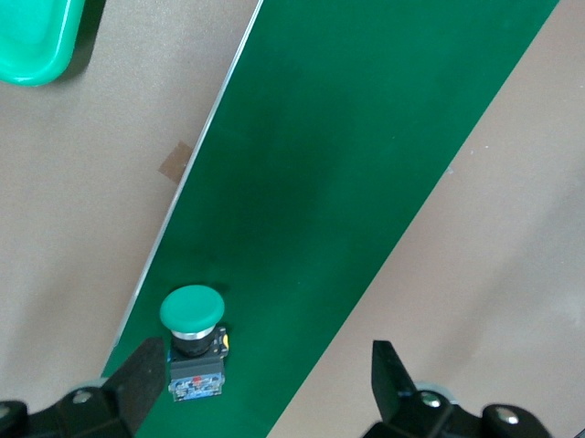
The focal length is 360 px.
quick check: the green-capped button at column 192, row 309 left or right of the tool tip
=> Left.
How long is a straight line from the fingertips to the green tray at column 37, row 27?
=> 23.3 cm.
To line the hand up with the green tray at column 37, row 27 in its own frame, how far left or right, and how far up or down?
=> Left 14.4 cm, up 17.0 cm.
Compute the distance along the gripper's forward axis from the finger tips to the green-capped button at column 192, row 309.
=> 5.2 cm.
